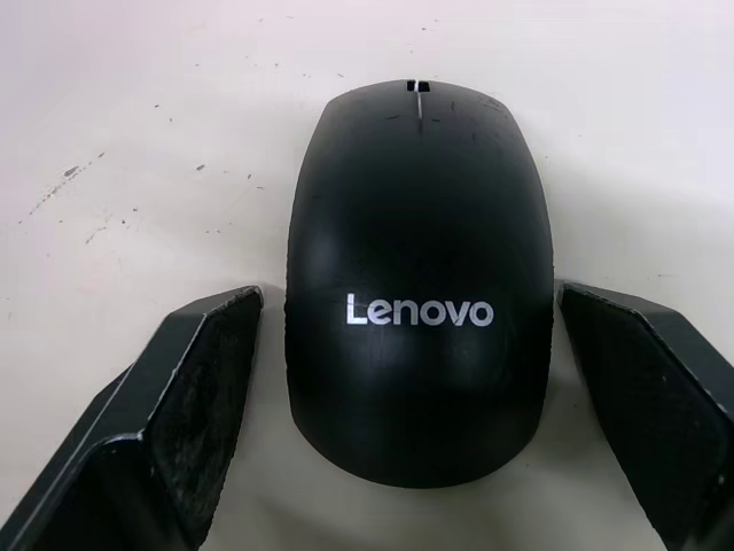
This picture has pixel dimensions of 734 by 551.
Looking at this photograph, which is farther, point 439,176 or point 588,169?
point 588,169

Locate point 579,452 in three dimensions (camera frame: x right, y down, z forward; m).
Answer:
(0.043, 0.035, 0.084)

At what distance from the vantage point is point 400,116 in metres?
0.11

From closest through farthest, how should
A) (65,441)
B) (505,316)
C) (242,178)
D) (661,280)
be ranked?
(65,441) → (505,316) → (661,280) → (242,178)

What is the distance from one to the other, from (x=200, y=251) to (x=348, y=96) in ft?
0.18

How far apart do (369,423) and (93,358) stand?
0.07 m

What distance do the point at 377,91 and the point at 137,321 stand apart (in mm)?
82

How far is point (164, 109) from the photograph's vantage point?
0.484ft

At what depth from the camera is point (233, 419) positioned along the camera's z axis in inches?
3.28

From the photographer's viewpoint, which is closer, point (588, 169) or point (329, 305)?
point (329, 305)

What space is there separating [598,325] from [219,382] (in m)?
0.07

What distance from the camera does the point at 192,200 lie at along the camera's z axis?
124 mm

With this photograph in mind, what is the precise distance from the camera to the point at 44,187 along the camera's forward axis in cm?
13.0

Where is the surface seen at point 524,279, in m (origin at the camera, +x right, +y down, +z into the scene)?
(0.031, 0.002, 0.083)

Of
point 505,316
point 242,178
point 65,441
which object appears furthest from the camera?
point 242,178

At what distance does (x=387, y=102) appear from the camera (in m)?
0.11

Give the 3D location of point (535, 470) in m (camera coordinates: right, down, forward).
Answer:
(0.034, 0.038, 0.084)

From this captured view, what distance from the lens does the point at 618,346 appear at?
0.08 m

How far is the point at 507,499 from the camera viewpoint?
0.08 m

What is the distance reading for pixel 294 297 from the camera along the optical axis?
9.1 cm

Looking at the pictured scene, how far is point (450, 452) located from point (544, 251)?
0.144ft

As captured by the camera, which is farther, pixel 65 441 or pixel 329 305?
pixel 329 305
